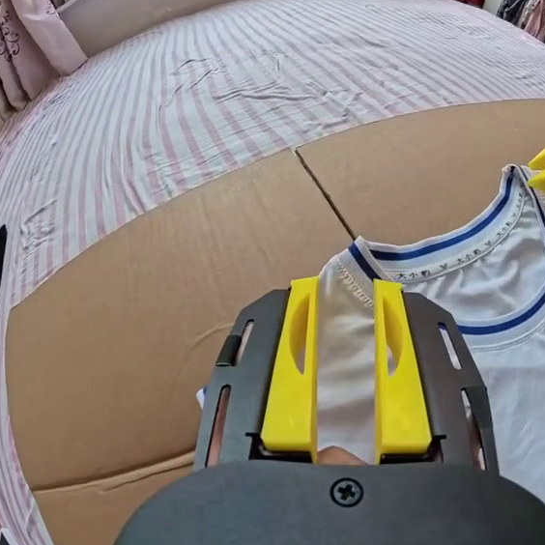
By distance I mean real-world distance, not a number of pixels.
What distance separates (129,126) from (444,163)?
2.289ft

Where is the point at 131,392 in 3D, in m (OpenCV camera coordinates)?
(-0.158, 0.125, 0.263)

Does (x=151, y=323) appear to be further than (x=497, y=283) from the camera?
Yes

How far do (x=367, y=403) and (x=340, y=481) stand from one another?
0.18 m

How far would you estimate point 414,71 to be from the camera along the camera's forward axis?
50.4 cm

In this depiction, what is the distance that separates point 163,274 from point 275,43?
2.644ft

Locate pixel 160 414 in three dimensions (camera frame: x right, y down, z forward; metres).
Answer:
(-0.119, 0.138, 0.247)

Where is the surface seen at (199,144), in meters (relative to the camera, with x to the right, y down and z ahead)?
(-0.146, -0.238, 0.485)

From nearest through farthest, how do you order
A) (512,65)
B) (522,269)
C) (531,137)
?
1. (522,269)
2. (531,137)
3. (512,65)

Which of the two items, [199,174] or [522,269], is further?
[199,174]

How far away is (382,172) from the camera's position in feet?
1.04

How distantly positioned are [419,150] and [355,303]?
0.845 feet

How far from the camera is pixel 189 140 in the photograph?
19.58 inches

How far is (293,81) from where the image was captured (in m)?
0.54

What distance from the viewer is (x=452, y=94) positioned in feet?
1.43

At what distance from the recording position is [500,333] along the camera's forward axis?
197 millimetres

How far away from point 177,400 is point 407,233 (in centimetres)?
29.9

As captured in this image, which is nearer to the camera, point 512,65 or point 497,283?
point 497,283

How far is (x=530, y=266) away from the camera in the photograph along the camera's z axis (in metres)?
0.22

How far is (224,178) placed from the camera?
14.35 inches

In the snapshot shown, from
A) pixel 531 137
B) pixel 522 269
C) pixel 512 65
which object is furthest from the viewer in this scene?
pixel 512 65

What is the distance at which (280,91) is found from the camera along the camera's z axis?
1.741 ft

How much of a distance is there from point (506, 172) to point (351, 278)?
11.38 inches
